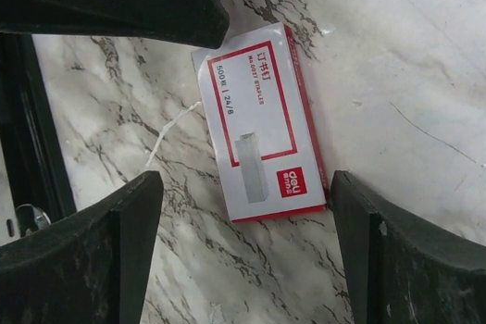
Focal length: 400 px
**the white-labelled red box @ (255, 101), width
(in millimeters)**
40 millimeters.

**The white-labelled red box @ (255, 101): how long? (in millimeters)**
71 millimeters.

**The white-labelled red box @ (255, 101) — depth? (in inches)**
6.0 inches.

